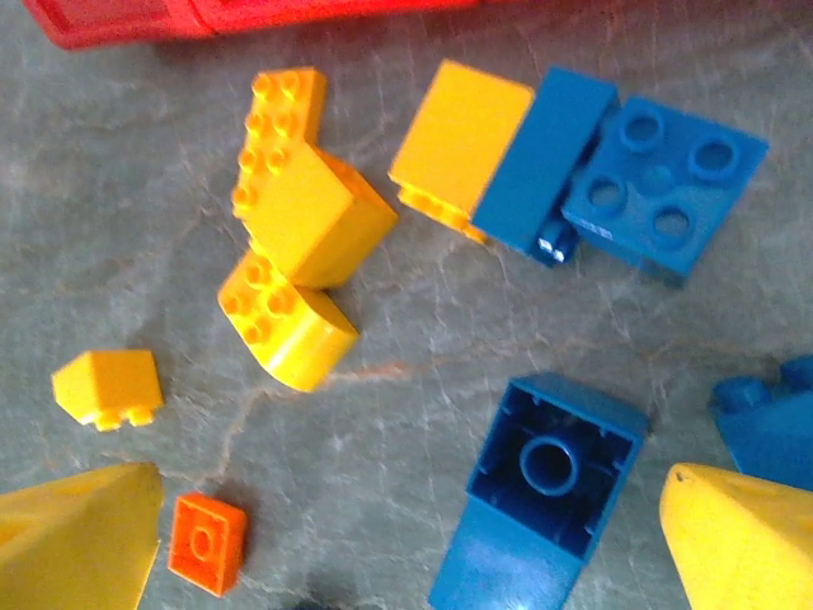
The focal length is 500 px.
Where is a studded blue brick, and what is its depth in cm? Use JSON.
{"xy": [563, 444], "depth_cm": 11.4}
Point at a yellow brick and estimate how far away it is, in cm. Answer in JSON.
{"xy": [473, 111], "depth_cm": 14.2}
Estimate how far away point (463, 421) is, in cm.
16.9
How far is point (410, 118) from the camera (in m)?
0.19
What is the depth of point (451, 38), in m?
0.18
